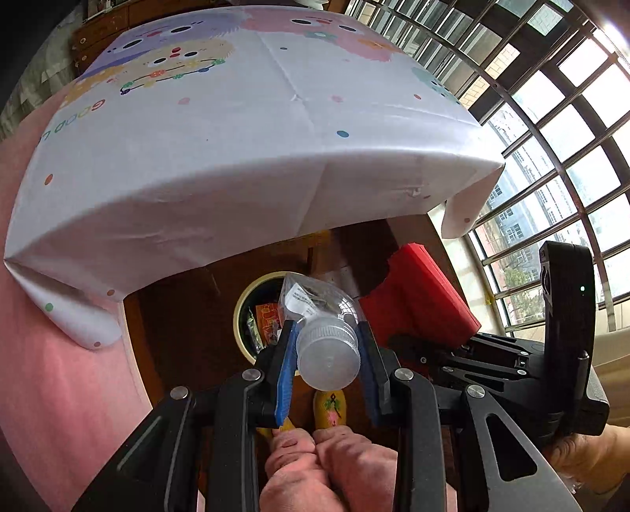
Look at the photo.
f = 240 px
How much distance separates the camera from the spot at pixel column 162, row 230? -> Roughly 19.6 centimetres.
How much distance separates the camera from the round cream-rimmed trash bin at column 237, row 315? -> Roughly 51.8 centimetres.
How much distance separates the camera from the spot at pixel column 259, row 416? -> Roughly 6.5 centimetres.
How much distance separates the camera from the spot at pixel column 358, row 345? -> Roughly 10.7 centimetres.
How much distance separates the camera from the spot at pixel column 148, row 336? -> Roughly 63.5 centimetres.
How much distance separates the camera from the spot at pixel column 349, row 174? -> Roughly 23.6 centimetres.
